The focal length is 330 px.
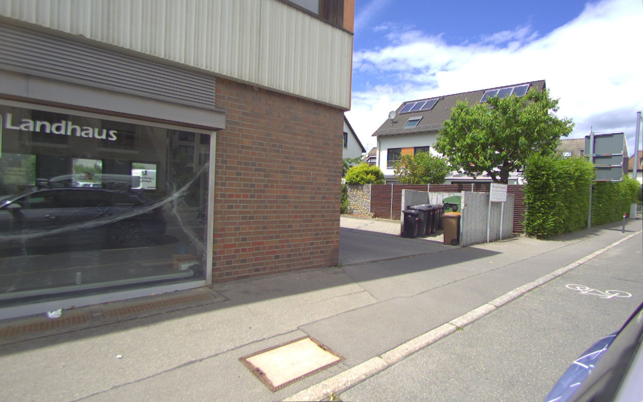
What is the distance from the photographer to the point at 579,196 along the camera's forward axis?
14453 mm

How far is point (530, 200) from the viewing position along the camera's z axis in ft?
40.4

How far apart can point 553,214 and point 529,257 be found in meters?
4.84

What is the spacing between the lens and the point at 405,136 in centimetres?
2918

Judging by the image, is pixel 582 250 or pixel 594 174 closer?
pixel 582 250

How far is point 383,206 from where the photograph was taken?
1800 cm

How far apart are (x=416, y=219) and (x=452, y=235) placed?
56.5 inches

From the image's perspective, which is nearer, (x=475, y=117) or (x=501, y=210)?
(x=501, y=210)

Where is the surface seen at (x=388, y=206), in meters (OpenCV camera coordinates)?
(3.79, 0.47, 17.76)

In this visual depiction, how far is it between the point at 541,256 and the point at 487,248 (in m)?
1.30

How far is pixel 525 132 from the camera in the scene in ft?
43.0

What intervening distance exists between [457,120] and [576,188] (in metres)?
5.28

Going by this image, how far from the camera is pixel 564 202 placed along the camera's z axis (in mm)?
12260

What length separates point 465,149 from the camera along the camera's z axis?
47.9 ft

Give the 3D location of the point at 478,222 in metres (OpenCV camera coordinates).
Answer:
(5.14, 0.77, 10.59)

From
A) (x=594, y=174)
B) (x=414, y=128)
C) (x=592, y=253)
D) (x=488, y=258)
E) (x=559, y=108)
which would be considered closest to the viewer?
(x=488, y=258)

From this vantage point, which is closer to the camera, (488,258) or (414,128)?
(488,258)

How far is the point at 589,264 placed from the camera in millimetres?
7902

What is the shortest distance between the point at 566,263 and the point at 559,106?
28.5 feet

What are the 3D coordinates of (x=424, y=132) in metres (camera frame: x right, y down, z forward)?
(9.07, -5.28, 28.06)

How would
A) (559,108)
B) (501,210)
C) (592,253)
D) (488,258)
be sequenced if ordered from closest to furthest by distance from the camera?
1. (488,258)
2. (592,253)
3. (501,210)
4. (559,108)

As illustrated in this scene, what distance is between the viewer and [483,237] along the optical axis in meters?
10.8

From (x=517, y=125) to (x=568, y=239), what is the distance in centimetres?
444
